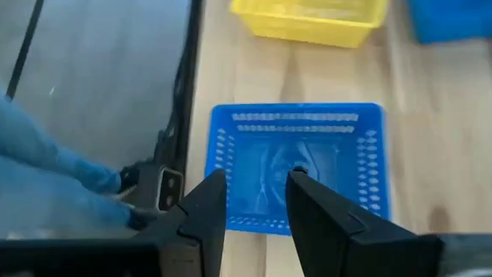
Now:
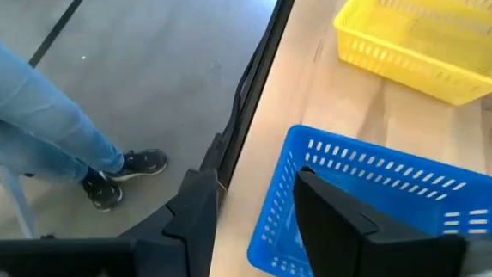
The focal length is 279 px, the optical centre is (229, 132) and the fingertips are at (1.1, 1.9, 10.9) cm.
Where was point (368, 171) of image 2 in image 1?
[286, 125]
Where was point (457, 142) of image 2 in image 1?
[360, 79]
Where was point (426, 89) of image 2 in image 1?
[326, 41]
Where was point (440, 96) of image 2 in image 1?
[339, 44]
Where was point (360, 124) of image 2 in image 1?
[281, 86]
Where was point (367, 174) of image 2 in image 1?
[285, 127]
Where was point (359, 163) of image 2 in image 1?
[277, 121]
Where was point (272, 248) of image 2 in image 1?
[230, 209]
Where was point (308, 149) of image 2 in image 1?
[235, 121]
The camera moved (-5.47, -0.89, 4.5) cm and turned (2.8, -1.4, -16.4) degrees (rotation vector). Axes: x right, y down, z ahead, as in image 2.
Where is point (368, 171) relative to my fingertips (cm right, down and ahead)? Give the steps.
Same point in image 1: (286, 125)
Lens distortion: small
Without the rotation = (286, 125) rotated by (-2.8, 1.4, 16.4) degrees = (291, 156)
Disparity in x = 291 − 368 = -77 px
Pixels from centre = 291 − 229 = 62 px
Depth = (focal length × move right − pixels from centre × move ahead) / disparity = (279 × (-5.47) − 62 × 4.5) / (-77) = (-1526.13 − 279) / (-77) = -1805.13 / (-77) = 23.4 cm
Right of the camera = (x − centre x) × depth / focal length = (368 − 229) × 23.4 / 279 = 11.7 cm
Down from the camera = (y − centre y) × depth / focal length = (171 − 132) × 23.4 / 279 = 3.3 cm
Offset = (right, down, depth) − fingertips = (11.7, 3.3, 23.4) − (1.1, 1.9, 10.9) = (10.6, 1.4, 12.5) cm
Would closing now pinch that exact spot? no
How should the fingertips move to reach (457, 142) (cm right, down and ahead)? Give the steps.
Same point in image 1: (360, 79)
Lens distortion: small
Without the rotation = (360, 79) rotated by (-2.8, 1.4, 16.4) degrees = (376, 133)
Disparity in x = 376 − 457 = -81 px
Pixels from centre = 376 − 229 = 147 px
Depth = (focal length × move right − pixels from centre × move ahead) / disparity = (279 × (-5.47) − 147 × 4.5) / (-81) = (-1526.13 − 661.5) / (-81) = -2187.63 / (-81) = 27.0 cm
Right of the camera ≈ 22.3 cm
Down from the camera ≈ 0.9 cm
Offset = (right, down, depth) − fingertips = (22.3, 0.9, 27.0) − (1.1, 1.9, 10.9) = (21.2, -1.0, 16.1) cm
Would closing now pinch that exact spot? no
